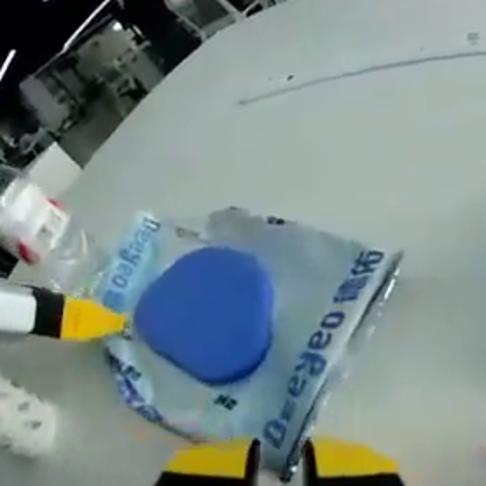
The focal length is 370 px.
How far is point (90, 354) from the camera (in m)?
0.253
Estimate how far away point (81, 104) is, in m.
4.504
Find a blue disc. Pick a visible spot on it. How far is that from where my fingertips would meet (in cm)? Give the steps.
Where the fingertips would meet: at (304, 427), depth ≈ 12.8 cm
Blue disc: at (207, 312), depth ≈ 19.3 cm
Ahead = object depth - fingertip depth = 19.3 - 12.8 = 6.5 cm
Right of the fingertips ≈ -4.7 cm
Down from the fingertips ≈ -3.7 cm
Distance = √(ahead² + right² + down²) = √(6.5² + (-4.7)² + (-3.7)²) = 8.8 cm
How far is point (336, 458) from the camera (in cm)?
9.4
